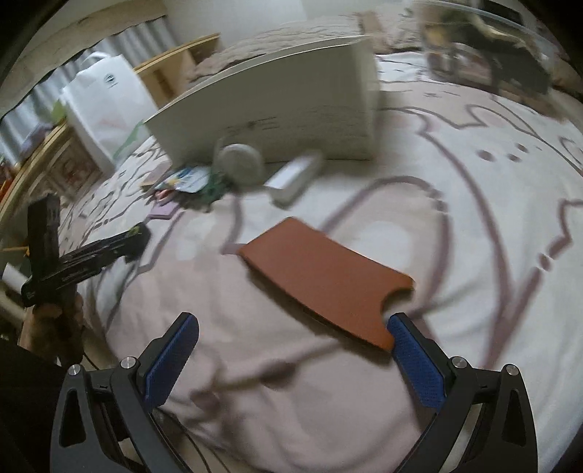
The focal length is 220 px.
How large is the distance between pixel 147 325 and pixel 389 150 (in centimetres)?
28.6

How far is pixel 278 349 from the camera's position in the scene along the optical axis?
12.0 cm

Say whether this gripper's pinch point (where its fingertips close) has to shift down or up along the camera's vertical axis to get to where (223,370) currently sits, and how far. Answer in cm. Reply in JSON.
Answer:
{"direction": "down", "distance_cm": 3.8}

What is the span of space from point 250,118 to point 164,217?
0.544 ft

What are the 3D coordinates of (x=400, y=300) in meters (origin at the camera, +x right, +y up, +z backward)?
(0.061, -0.029, -0.115)

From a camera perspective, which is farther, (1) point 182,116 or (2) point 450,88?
(2) point 450,88

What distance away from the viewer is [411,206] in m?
0.15

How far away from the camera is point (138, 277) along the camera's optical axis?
201 mm

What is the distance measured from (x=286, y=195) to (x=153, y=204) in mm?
242

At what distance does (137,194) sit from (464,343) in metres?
0.50

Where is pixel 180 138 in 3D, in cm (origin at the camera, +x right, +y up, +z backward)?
(-15.6, 15.4, -25.4)

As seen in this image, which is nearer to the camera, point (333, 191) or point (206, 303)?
point (206, 303)

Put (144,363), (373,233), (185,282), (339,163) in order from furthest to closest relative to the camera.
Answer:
(339,163) > (185,282) > (373,233) > (144,363)

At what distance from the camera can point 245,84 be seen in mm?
168

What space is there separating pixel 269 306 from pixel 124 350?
0.523 ft

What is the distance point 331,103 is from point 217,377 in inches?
8.93

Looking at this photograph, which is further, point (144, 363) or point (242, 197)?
point (242, 197)

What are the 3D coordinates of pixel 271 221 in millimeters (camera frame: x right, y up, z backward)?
(-19, 24, -187)

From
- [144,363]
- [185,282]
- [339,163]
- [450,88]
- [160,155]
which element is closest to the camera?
[144,363]

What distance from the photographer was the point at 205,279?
170 mm

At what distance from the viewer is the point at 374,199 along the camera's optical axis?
167 millimetres

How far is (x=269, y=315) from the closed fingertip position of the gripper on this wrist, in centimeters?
1.8

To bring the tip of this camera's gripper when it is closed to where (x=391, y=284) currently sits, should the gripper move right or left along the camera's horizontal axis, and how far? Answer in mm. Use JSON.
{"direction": "right", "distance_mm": 52}

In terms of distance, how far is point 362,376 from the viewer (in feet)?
0.32

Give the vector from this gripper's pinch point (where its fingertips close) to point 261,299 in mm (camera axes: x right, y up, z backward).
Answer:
(-22, 4, -15)

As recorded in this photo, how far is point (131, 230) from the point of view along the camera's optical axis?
23.0 cm

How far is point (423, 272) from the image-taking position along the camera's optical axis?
0.12 m
